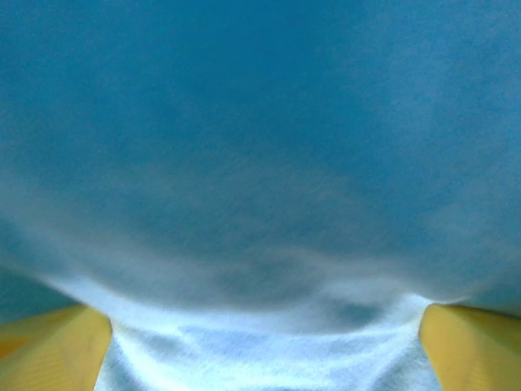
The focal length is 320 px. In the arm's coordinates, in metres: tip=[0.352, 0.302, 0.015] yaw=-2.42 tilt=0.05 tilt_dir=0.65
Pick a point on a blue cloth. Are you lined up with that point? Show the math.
Blue cloth: at (260, 163)
Where the gripper would land: (266, 317)
Error right in the picture ≈ -0.001 m
Error up in the picture ≈ 0.050 m
Picture right, in the arm's axes = (cos(yaw), sin(yaw)) = (cos(-2.42), sin(-2.42)) = (-0.751, -0.661)
Picture up, in the arm's axes = (-sin(yaw), cos(yaw)) = (0.661, -0.751)
Move = error right × picture right + error up × picture up = -0.001 × (-0.751, -0.661) + 0.050 × (0.661, -0.751) = (0.034, -0.037) m
New position = tip + move = (0.352, 0.302) + (0.034, -0.037) = (0.386, 0.265) m
Length of the move = √(0.034² + (-0.037)²) = 0.050 m
Lined up (within 0.02 m)? 0.050 ≥ 0.02, so no
